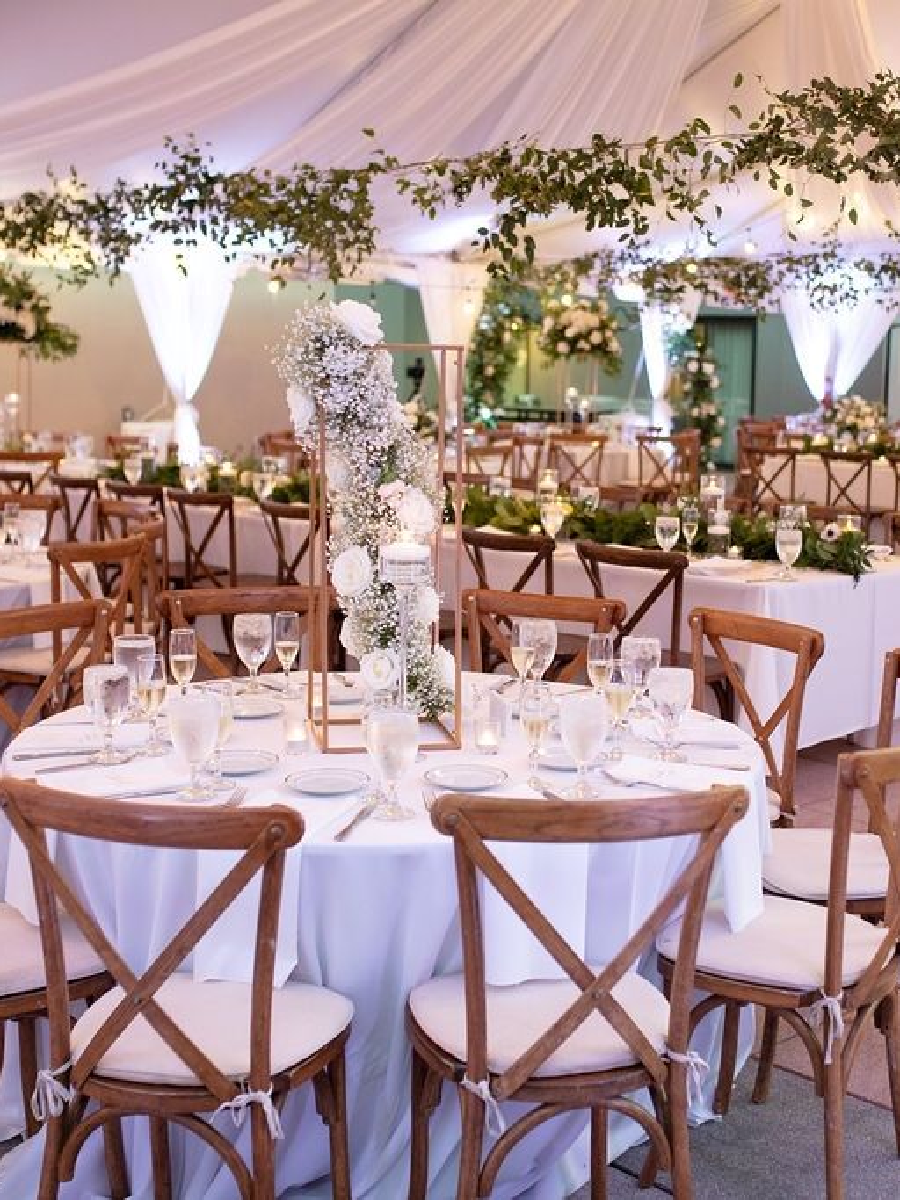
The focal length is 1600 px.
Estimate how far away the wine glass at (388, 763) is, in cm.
277.5
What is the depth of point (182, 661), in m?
3.461
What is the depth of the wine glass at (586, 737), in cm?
289.5
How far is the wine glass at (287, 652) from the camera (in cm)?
347.7
